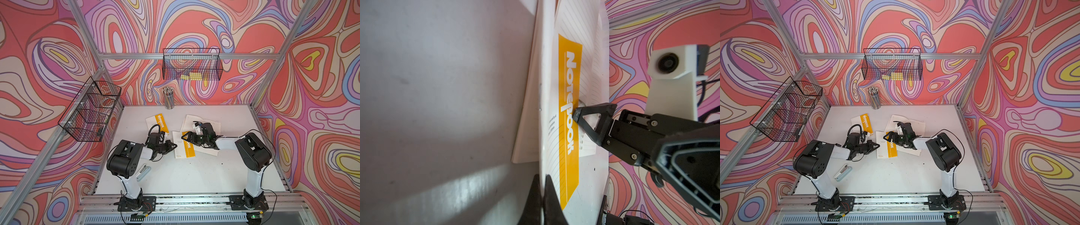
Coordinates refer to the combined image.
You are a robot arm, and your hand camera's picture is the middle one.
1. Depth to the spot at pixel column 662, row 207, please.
The spot at pixel column 662, row 207 sits about 22.9 in away.
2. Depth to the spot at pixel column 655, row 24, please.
The spot at pixel column 655, row 24 sits about 22.5 in away.
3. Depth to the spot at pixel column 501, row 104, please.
The spot at pixel column 501, row 104 sits about 3.4 in away.
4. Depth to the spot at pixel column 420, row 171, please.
The spot at pixel column 420, row 171 sits about 2.1 in away.
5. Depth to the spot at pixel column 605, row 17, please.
The spot at pixel column 605, row 17 sits about 19.5 in away.
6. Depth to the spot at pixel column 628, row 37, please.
The spot at pixel column 628, row 37 sits about 24.8 in away.
